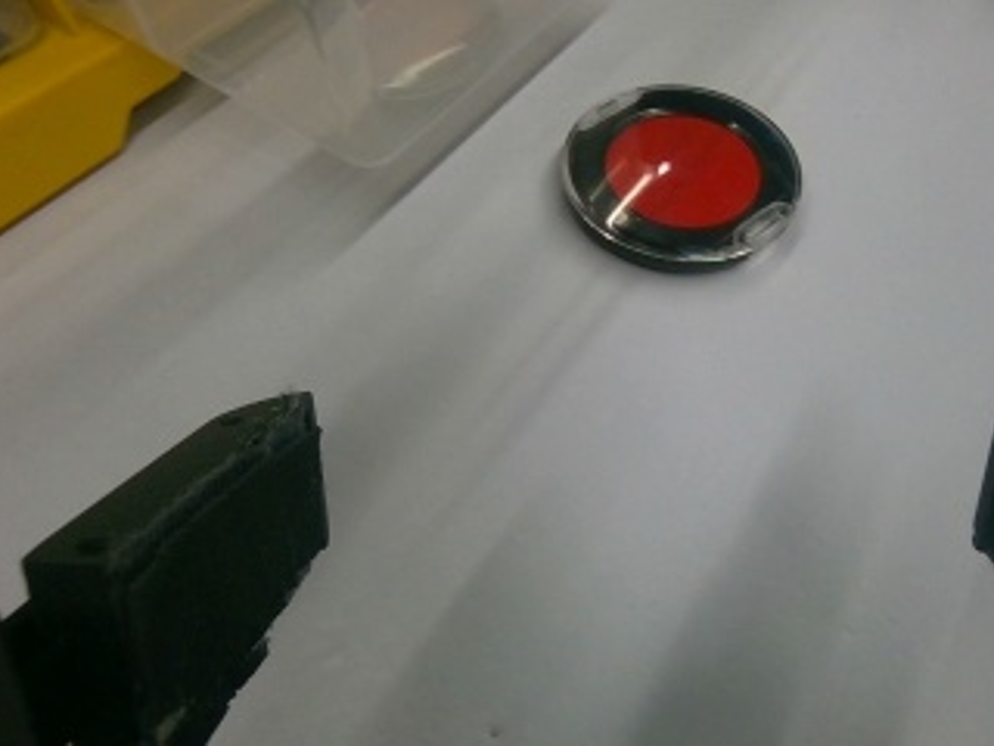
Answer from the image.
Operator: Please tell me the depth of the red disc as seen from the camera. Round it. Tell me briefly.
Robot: Along the camera's viewing axis, the red disc is 7 in out.
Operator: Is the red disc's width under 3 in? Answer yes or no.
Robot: yes
